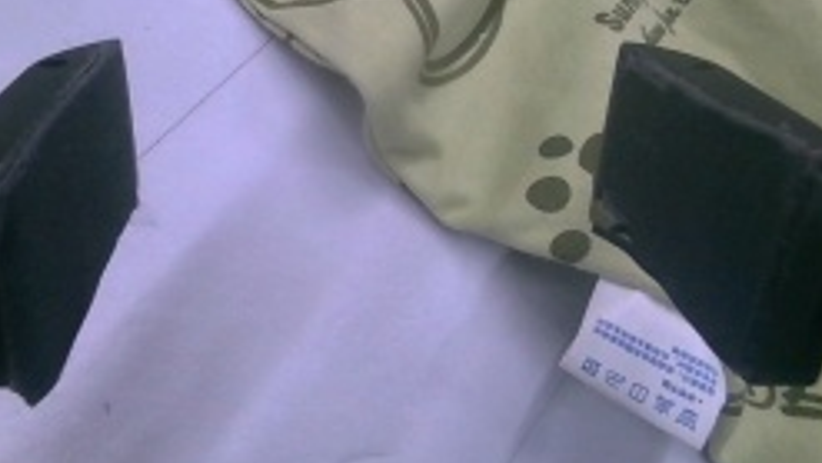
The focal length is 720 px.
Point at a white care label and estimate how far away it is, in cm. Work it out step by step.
Pixel: (650, 364)
Edges: (584, 320), (720, 405)
Span in the image = √((720 − 584)² + (405 − 320)²) = 160 px
Physical span ≈ 3.0 cm
Depth = focal length × physical span / span in the image = 720 × 3.0 / 160 = 13.5 cm
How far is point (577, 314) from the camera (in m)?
0.15
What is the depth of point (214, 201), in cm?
14.7
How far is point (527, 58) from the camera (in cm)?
16.1
